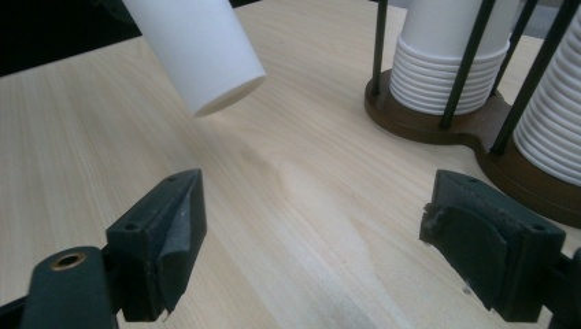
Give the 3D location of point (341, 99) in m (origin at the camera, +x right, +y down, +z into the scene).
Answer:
(0.047, -0.059, 0.273)

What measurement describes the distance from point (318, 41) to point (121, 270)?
14.18 inches

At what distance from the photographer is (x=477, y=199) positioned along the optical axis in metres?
0.08

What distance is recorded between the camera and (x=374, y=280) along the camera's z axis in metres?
0.15

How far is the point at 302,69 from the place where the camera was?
32.1 cm

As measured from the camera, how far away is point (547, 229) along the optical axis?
0.06 meters

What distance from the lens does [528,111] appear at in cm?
18.3

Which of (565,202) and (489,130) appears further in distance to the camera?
(489,130)

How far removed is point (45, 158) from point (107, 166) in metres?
0.06

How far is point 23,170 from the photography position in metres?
0.23

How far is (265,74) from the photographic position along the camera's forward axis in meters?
0.18

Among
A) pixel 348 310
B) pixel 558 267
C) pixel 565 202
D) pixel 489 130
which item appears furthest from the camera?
pixel 489 130

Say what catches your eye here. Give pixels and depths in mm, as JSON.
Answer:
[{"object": "holder", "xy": [440, 124], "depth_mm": 213}]

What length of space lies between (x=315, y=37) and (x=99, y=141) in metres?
0.27

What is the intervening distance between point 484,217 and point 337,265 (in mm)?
96

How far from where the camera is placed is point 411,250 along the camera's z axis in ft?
0.53

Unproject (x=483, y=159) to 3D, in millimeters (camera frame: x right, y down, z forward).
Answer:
(127, -3, 195)

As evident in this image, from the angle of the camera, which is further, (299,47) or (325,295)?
(299,47)
